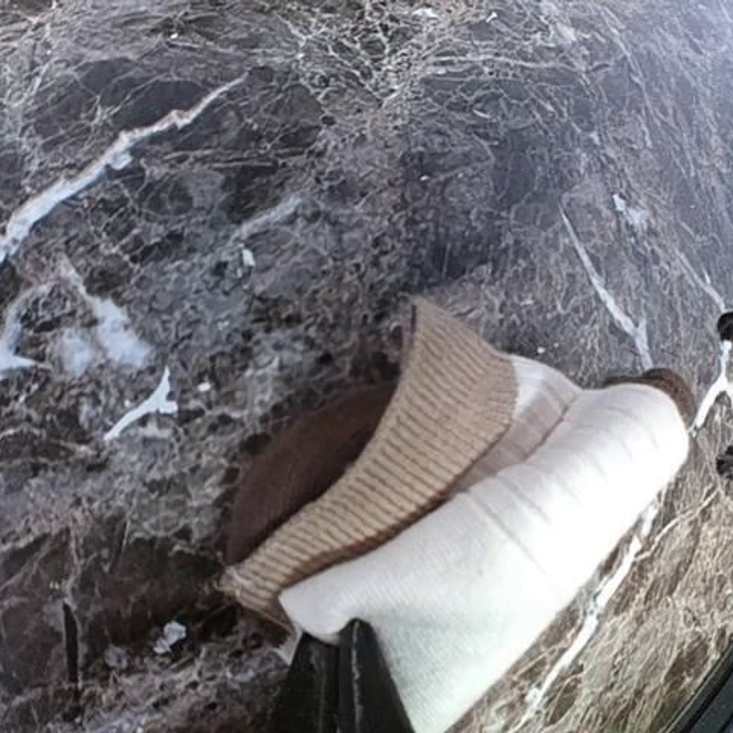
how far to the half-rolled cream sock at (x=458, y=594) from the fingertips
[A] 0.6 inches
[B] 1.7 inches
[C] 1.0 inches
C
